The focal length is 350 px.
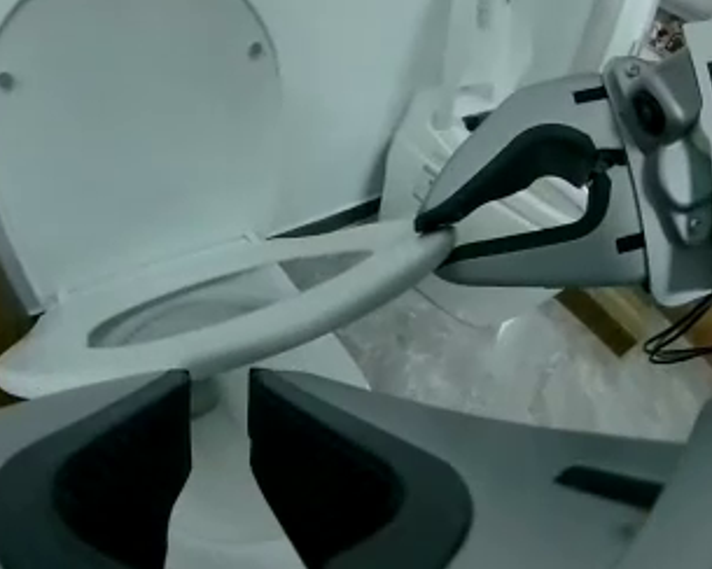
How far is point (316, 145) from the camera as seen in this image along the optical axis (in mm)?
896

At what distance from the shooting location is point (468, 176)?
0.183m

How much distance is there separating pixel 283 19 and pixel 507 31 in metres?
0.821

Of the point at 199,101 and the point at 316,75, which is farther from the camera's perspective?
the point at 316,75

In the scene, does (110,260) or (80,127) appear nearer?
(80,127)

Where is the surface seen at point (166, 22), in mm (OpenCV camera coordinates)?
(-172, -261, 251)

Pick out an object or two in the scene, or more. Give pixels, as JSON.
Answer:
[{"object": "seat", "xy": [250, 308]}]

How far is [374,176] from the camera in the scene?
3.969 feet

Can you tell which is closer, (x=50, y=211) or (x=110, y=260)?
(x=50, y=211)

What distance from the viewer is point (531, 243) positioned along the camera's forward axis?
175mm

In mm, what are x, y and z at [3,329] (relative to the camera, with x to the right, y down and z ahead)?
(-568, 116, 408)

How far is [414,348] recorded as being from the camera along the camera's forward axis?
1.090 metres

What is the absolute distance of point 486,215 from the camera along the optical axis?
93.8cm

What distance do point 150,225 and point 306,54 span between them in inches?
20.99

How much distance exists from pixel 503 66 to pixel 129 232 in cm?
122.7

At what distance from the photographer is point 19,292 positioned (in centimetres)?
55.6

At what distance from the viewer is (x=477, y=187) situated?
183 millimetres

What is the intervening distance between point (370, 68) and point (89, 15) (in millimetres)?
765
